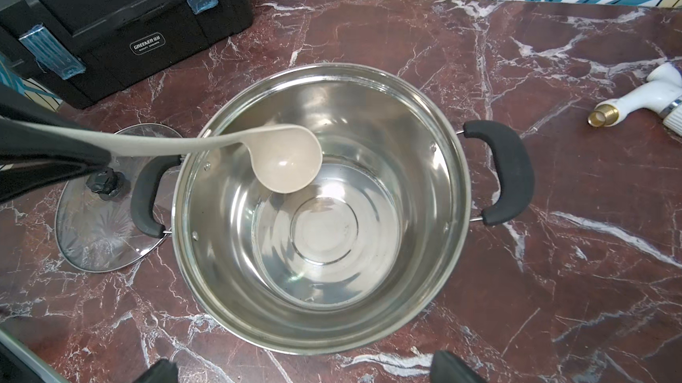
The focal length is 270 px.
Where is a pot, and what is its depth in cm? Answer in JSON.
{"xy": [312, 268], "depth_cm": 32.7}
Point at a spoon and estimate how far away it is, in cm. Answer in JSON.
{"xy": [283, 146], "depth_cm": 30.8}
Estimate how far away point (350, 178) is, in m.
0.352
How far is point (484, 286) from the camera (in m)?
0.284
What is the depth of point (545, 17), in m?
0.390
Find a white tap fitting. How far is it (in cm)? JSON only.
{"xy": [611, 111], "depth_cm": 30.0}
